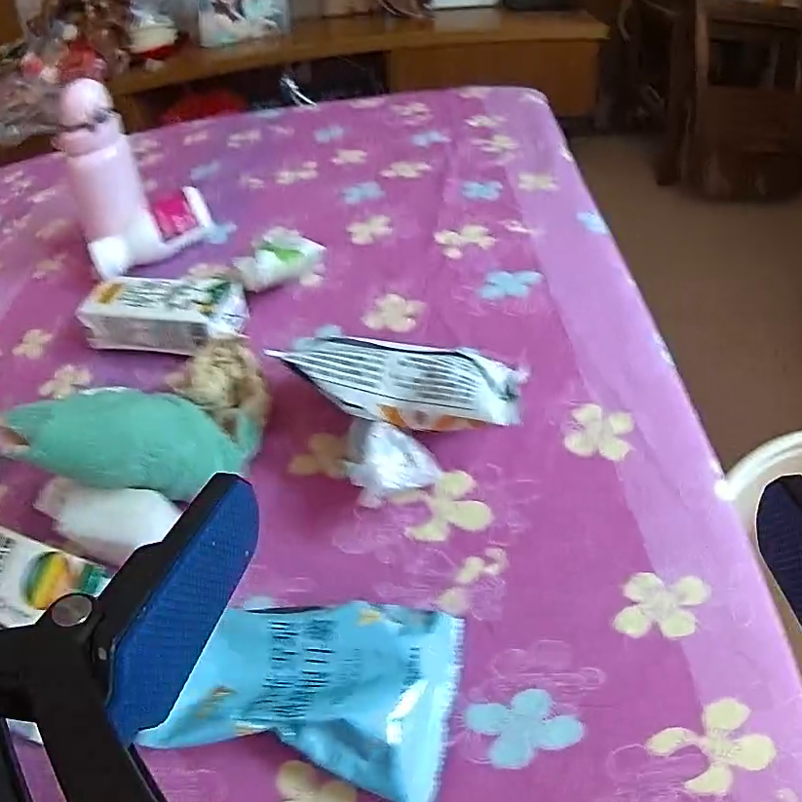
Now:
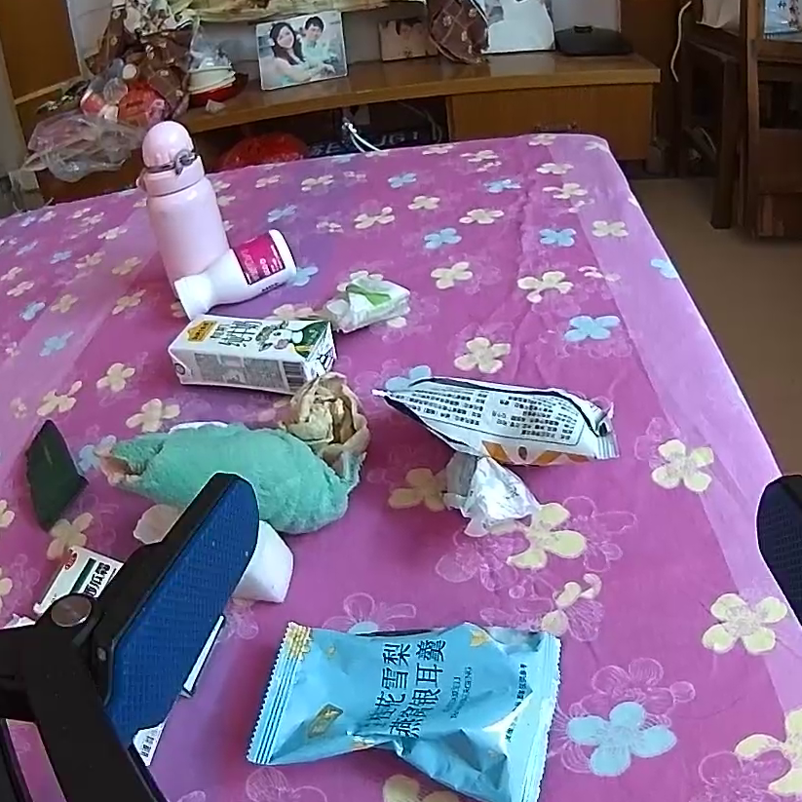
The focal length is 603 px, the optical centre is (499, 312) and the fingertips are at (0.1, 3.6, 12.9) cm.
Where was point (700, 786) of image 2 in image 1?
[608, 782]
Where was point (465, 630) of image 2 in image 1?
[355, 608]
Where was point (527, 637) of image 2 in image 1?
[424, 616]
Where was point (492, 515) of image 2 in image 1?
[386, 484]
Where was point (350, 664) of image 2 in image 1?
[240, 642]
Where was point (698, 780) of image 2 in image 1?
[606, 775]
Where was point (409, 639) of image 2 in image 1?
[297, 617]
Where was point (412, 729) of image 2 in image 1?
[297, 714]
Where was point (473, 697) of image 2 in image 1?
[362, 681]
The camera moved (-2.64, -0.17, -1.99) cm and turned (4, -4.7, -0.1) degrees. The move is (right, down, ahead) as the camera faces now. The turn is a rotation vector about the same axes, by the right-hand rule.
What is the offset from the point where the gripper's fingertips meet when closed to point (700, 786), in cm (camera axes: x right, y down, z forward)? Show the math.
Same point in image 1: (608, 782)
Lens distortion: too large to triangulate
Estimated depth ≈ 17.9 cm
Right of the camera ≈ 8.2 cm
Down from the camera ≈ 19.4 cm
From the fingertips = (right, down, depth) − fingertips = (8.2, 19.4, 17.9) − (0.1, 3.6, 12.9) = (8.1, 15.8, 5.0) cm
Between the fingers? no
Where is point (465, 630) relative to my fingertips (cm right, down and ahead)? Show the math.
Same point in image 1: (355, 608)
Lens distortion: too large to triangulate
Estimated depth ≈ 23.6 cm
Right of the camera ≈ -1.5 cm
Down from the camera ≈ 13.8 cm
From the fingertips = (right, down, depth) − fingertips = (-1.5, 13.8, 23.6) − (0.1, 3.6, 12.9) = (-1.6, 10.2, 10.7) cm
Between the fingers? no
